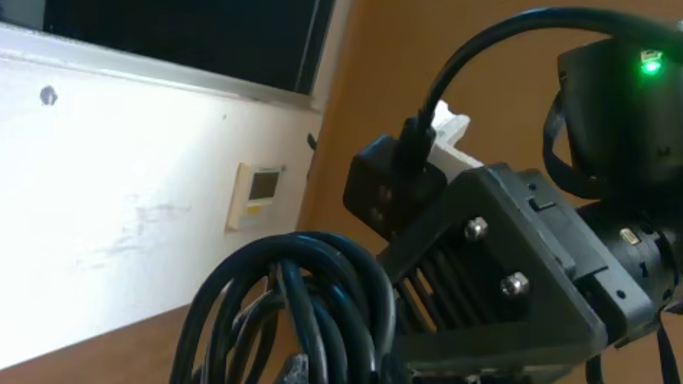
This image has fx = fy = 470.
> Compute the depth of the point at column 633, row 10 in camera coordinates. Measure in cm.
72.7 cm
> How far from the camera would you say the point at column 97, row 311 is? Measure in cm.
65.5 cm
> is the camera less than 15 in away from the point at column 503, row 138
no
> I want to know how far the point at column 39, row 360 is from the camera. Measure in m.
0.591 m
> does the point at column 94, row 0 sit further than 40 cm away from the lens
yes
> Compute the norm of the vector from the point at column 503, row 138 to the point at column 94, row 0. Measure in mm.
659 mm
